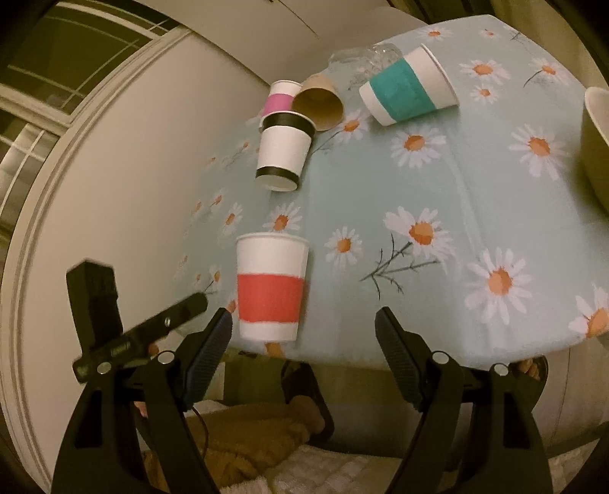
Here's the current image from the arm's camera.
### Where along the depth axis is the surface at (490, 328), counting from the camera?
I'd say 112mm.

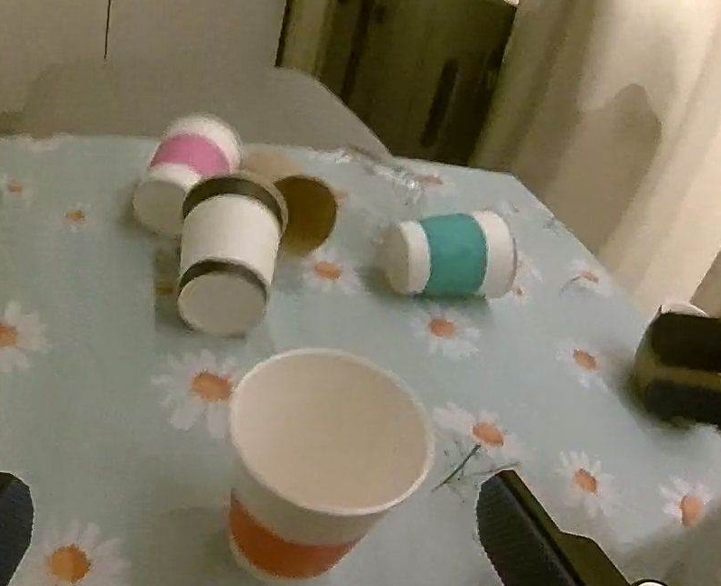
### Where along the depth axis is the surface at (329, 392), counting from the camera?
I'd say 210mm.

